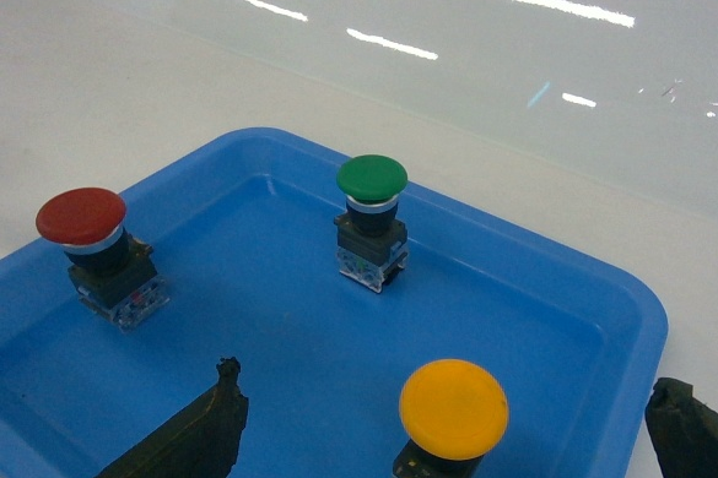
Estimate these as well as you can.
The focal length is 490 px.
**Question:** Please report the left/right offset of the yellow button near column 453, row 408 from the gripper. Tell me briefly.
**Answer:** 0.8 centimetres right, roughly.

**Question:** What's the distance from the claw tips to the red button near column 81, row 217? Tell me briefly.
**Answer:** My estimate: 21.4 centimetres.

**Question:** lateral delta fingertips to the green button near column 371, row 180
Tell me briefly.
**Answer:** Estimate: 2.7 centimetres left.

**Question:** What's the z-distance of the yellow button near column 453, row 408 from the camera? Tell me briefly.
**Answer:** 16.8 centimetres.

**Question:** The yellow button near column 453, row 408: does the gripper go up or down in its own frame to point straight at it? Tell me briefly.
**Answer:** You'd move down.

